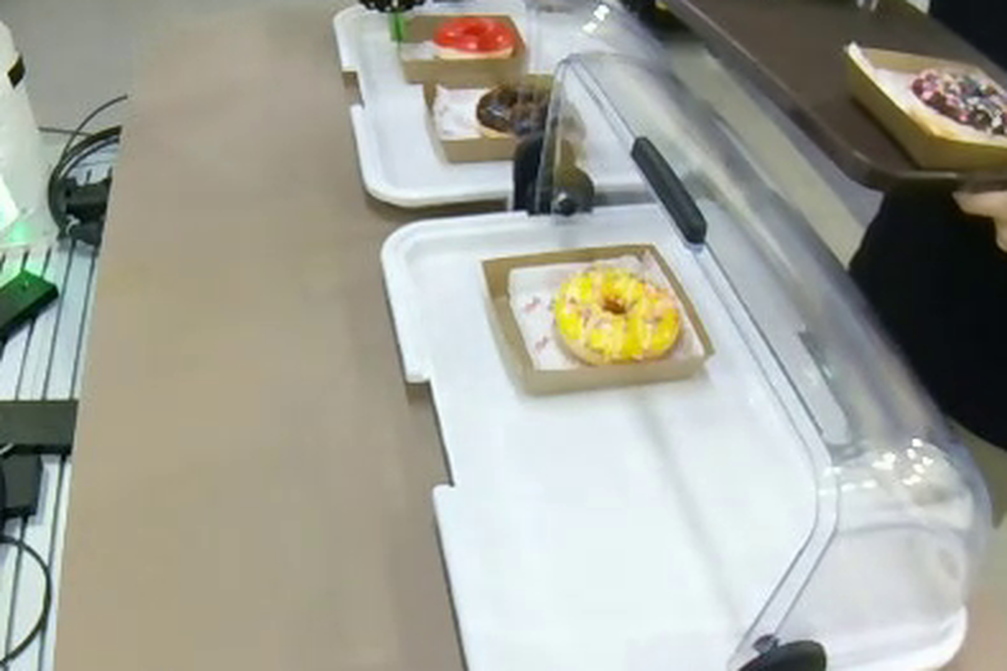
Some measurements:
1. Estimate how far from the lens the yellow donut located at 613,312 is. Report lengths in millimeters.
Somewhere near 664 mm.
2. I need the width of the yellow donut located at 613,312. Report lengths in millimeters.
Just about 93 mm.
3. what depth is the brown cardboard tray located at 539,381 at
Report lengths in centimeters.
Depth: 63.3 cm.
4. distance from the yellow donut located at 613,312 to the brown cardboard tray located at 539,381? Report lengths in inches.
Best guess: 3.4 in.
